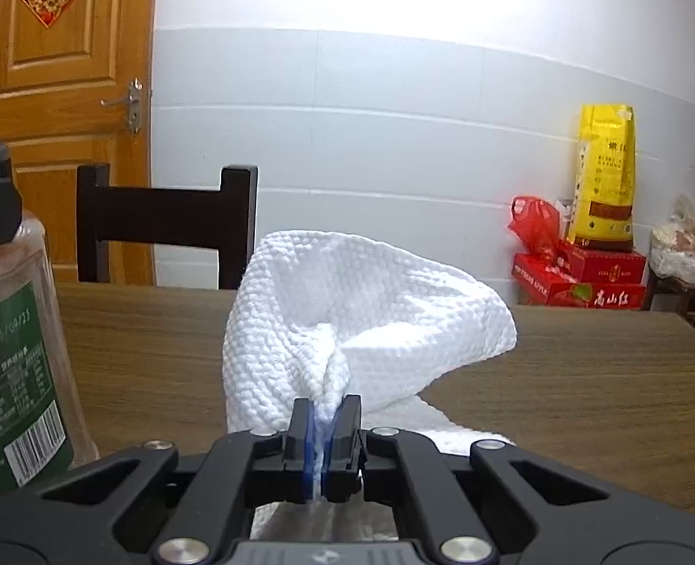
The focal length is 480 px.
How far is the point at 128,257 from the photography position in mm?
1663

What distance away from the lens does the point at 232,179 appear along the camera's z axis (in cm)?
88.8

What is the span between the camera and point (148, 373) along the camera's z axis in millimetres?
297

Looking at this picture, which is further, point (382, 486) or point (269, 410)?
point (269, 410)

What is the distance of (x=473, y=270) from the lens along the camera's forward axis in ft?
6.146

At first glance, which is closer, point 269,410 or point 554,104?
point 269,410

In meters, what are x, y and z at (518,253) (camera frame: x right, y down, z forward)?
(0.687, -0.119, 1.850)

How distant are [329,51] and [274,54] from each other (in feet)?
0.635

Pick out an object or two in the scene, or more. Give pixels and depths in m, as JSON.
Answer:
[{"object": "bunched white cloth", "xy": [354, 322], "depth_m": 0.178}, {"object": "wooden table", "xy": [608, 380], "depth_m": 0.331}]

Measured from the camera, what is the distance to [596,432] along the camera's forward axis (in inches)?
10.63

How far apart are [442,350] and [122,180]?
5.503 feet

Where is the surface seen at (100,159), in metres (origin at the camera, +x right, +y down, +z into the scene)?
(-0.877, -0.445, 1.529)

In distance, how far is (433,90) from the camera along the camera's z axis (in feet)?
5.329

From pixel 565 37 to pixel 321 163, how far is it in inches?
42.55

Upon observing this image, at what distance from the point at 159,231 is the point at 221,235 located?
0.134 m

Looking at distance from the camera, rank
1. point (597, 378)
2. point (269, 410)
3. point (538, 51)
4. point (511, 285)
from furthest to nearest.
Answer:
point (511, 285)
point (538, 51)
point (597, 378)
point (269, 410)

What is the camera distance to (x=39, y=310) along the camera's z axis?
142 mm

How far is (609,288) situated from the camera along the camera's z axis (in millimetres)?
1589
